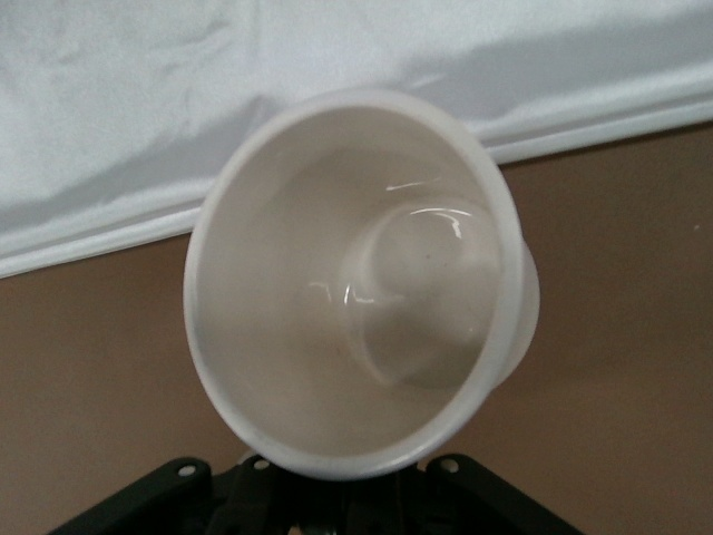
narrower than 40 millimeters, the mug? No.
